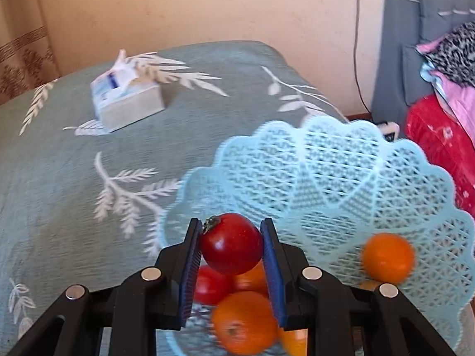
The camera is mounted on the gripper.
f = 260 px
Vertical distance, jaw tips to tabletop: 2.9 inches
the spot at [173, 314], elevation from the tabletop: 4.6 inches
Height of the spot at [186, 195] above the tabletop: 1.9 inches
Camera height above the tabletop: 7.5 inches
